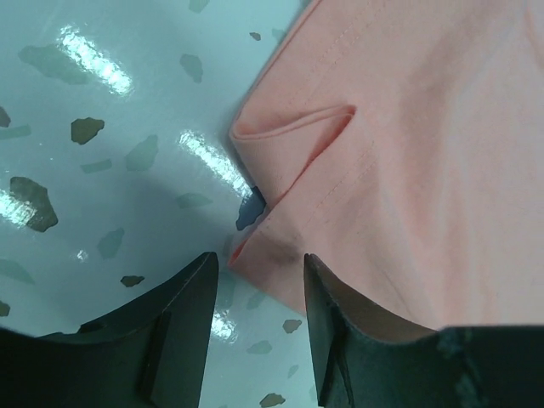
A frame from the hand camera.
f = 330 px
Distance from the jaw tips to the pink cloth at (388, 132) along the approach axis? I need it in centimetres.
Approximately 6.9 centimeters.
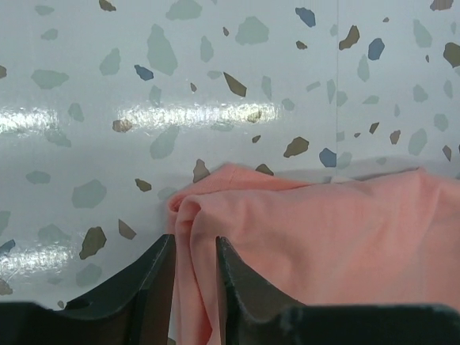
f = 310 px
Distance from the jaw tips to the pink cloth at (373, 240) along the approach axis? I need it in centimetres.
Approximately 2.0 centimeters.
